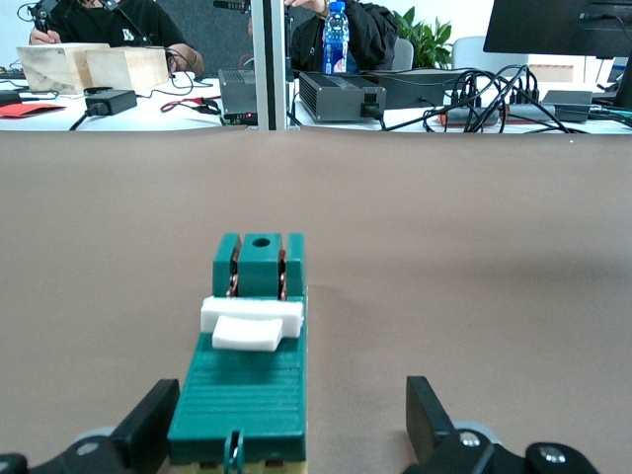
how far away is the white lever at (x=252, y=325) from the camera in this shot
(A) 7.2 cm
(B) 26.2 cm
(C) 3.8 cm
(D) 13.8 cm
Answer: D
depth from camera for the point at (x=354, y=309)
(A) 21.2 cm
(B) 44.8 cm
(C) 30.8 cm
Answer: A
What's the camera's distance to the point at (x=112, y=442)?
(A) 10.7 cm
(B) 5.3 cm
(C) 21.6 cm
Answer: A
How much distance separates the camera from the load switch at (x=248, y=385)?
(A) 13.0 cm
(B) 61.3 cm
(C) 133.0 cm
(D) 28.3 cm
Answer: A
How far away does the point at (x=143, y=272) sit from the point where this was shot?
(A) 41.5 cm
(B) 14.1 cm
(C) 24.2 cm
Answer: C
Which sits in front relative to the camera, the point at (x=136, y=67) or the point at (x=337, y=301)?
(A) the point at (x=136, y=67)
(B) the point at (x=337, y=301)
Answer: B
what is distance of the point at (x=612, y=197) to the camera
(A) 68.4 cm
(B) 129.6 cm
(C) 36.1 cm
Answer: C
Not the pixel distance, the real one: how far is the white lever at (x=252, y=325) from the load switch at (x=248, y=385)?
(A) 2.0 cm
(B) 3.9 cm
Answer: A
